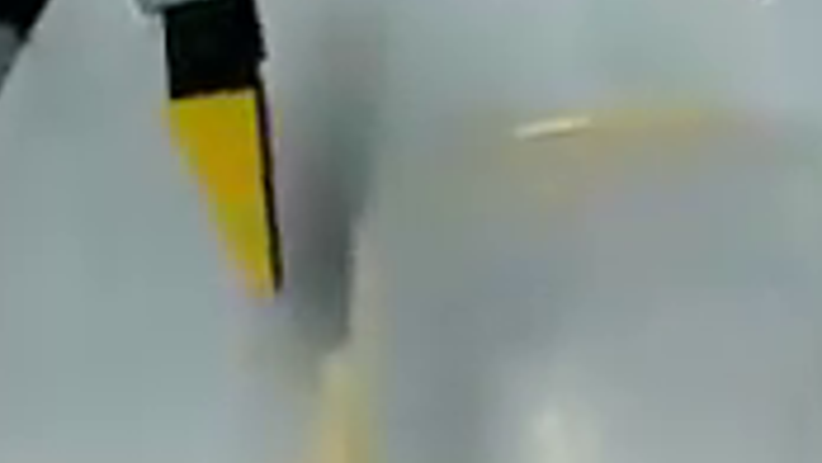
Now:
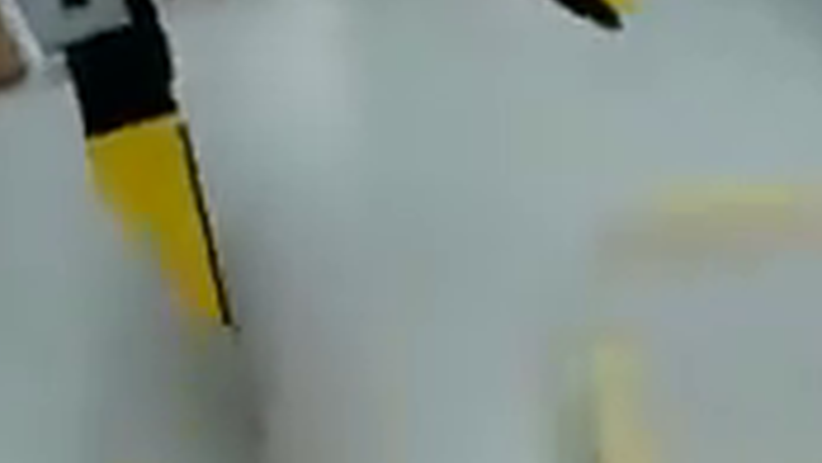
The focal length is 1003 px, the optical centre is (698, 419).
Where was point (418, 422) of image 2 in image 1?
[415, 47]
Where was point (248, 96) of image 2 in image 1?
out of view
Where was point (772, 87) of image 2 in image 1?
out of view
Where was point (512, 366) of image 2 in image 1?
[495, 9]
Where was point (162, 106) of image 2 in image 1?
moved
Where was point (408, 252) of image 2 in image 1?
out of view
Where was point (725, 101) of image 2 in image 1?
out of view
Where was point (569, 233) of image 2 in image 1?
out of view
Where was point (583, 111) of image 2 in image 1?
out of view
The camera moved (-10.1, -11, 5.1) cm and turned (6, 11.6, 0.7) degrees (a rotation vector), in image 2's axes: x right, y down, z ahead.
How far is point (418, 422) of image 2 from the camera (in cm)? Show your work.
In image 1: (415, 47)
Lens distortion: too large to triangulate
Depth ≈ 30.3 cm
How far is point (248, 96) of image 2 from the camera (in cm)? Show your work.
In image 1: out of view, so can't triangulate
Depth ≈ 42.7 cm
